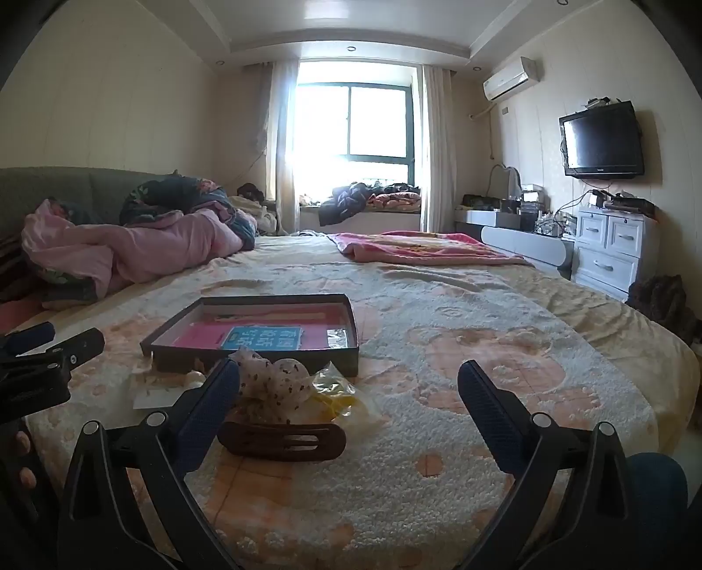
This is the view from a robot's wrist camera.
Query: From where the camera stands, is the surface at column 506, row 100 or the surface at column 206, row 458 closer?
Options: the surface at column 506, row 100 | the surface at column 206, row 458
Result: the surface at column 206, row 458
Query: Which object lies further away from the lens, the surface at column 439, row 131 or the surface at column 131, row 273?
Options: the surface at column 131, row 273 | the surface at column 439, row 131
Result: the surface at column 439, row 131
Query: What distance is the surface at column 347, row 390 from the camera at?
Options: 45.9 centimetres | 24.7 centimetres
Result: 24.7 centimetres
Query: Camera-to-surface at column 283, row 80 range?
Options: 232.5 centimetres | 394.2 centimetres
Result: 232.5 centimetres
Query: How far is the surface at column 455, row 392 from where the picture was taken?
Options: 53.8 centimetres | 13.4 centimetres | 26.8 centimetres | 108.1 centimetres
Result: 26.8 centimetres
